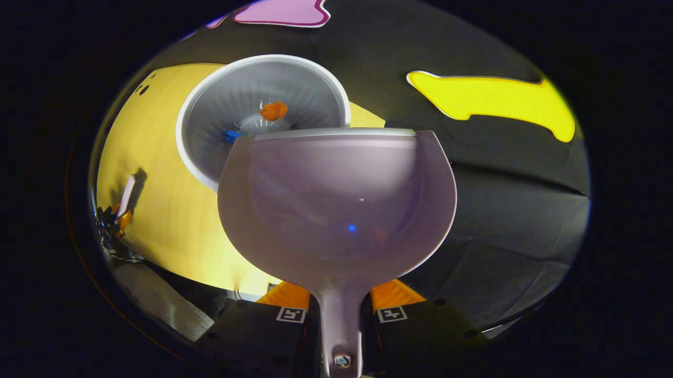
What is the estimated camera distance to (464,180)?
0.46 m

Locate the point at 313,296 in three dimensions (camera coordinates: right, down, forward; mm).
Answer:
(-16, 76, 90)

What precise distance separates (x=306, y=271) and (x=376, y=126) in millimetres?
512

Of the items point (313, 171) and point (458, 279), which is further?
point (458, 279)

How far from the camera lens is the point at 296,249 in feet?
0.47

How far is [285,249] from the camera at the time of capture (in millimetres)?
139

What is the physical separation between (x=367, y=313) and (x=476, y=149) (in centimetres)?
46.9

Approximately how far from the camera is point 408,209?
15.5 centimetres

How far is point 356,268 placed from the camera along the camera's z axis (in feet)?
0.41

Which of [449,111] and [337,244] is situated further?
[449,111]

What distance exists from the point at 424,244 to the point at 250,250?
0.14 meters

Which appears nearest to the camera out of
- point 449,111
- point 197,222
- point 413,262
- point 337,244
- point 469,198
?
point 413,262

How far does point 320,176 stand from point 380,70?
23.3cm

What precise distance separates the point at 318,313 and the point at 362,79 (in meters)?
0.39

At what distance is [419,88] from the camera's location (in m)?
0.20

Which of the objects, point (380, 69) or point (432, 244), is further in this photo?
point (380, 69)

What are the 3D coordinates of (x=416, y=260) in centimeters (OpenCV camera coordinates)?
(5.9, 5.7, 10.6)

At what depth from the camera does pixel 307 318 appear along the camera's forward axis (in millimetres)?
63

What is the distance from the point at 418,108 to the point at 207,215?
0.59m

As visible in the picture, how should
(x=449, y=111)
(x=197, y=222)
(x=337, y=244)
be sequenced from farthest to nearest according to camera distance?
(x=197, y=222) → (x=449, y=111) → (x=337, y=244)

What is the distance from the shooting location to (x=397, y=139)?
0.16m

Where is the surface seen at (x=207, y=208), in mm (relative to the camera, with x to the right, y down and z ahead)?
(-343, 45, 345)

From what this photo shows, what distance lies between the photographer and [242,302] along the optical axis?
64 millimetres
